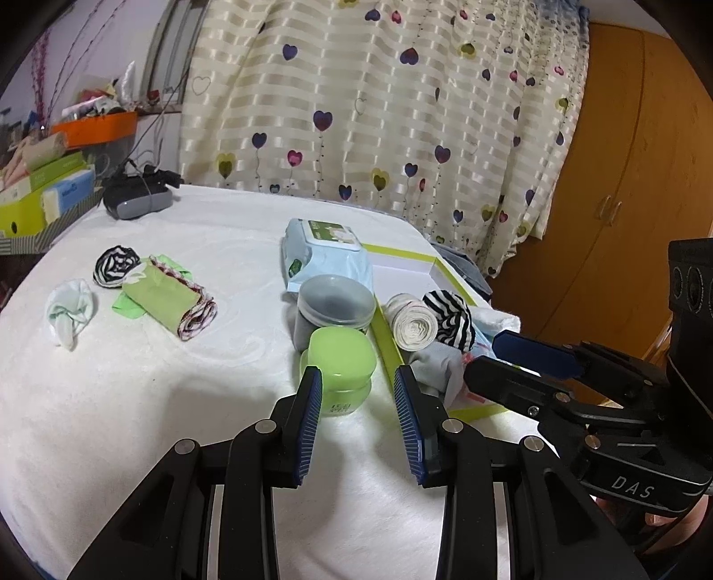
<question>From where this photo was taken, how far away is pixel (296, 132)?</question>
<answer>about 662 mm</answer>
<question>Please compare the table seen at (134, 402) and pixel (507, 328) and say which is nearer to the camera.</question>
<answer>the table seen at (134, 402)</answer>
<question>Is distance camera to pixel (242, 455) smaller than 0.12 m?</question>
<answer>yep</answer>
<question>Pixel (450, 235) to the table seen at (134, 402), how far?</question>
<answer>about 1060 mm</answer>
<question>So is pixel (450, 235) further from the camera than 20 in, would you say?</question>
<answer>yep</answer>
